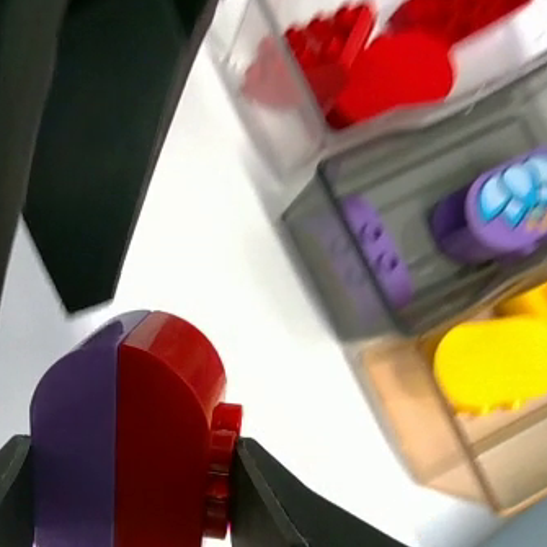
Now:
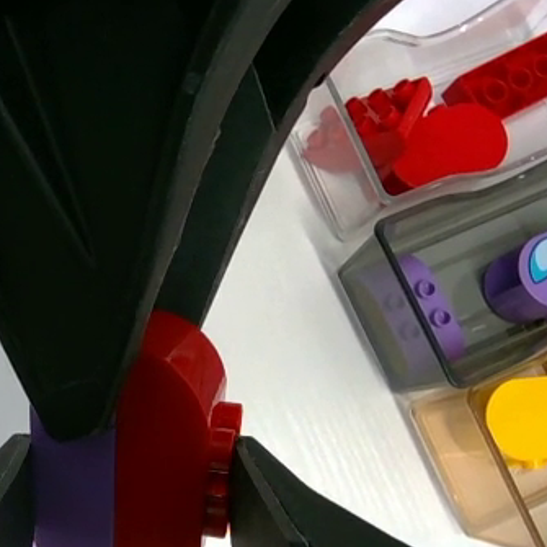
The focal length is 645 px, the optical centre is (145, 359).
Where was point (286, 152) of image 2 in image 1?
[220, 85]
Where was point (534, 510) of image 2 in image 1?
[483, 455]
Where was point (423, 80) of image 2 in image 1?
[364, 7]
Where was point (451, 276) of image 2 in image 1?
[398, 218]
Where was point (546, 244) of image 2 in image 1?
[494, 181]
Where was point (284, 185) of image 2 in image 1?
[222, 124]
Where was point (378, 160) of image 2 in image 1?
[320, 95]
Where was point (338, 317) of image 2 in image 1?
[283, 265]
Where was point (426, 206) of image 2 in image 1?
[371, 143]
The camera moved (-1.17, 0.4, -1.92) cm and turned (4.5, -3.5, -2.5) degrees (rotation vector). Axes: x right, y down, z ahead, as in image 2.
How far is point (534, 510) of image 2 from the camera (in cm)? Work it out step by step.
Match in image 1: (483, 455)
Lens distortion: small
With the camera's turn undone = (483, 455) rotated by (-4.5, 3.5, 2.5) degrees = (535, 528)
Parallax in y = 528 - 510 = 18 px
Pixels from centre = 528 - 359 = 169 px
Depth = (focal length * move down - pixels from centre * move ahead) / parallax = (645 * 0.4 - 169 * (-1.92)) / 18 = (258 - (-324.48)) / 18 = 582.48 / 18 = 32.4 cm
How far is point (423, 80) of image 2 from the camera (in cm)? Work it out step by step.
Match in image 1: (364, 7)
Lens distortion: small
With the camera's turn undone = (364, 7) rotated by (-4.5, 3.5, 2.5) degrees = (414, 73)
Parallax in x = 414 - 423 = -9 px, too small to triangulate
Estimated depth: about 29.6 cm
